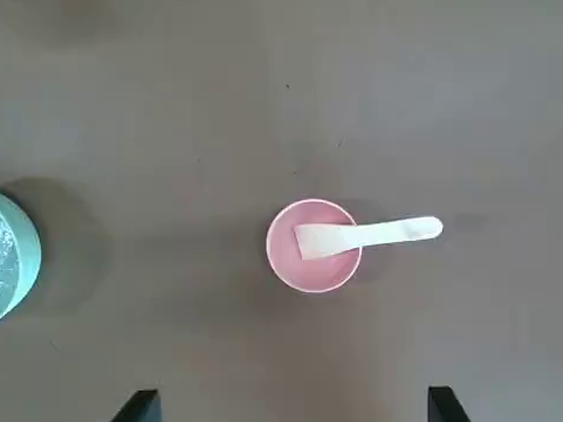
**Along the approach direction, how far is the pink bowl near [320, 275] past the fingertips?
A: 168 mm B: 438 mm C: 271 mm**
B: 438 mm

